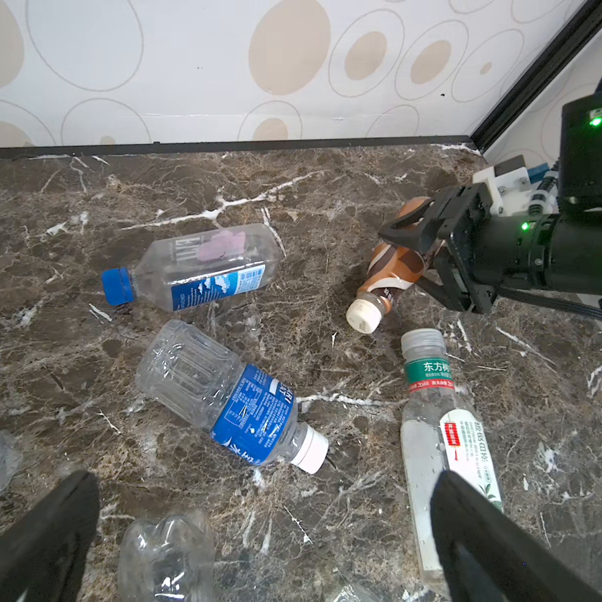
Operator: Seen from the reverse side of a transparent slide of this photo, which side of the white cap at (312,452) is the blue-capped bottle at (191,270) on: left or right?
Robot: Right.
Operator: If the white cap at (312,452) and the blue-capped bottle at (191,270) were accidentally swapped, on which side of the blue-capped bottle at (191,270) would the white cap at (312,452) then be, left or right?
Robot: Left.
